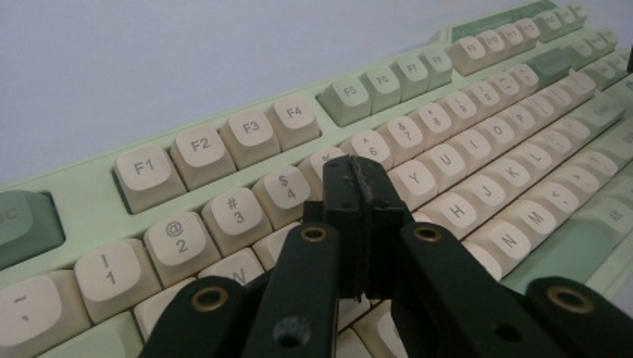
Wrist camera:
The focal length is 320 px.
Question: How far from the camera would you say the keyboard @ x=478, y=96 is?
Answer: approximately 6.1 inches

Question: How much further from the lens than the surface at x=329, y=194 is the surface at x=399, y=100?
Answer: approximately 2.7 inches

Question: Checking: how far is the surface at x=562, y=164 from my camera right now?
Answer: approximately 6.0 inches

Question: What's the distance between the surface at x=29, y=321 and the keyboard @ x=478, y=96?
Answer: approximately 7.2 inches

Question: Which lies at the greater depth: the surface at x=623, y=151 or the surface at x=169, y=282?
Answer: the surface at x=623, y=151

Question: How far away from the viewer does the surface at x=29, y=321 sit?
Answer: approximately 3.0 inches

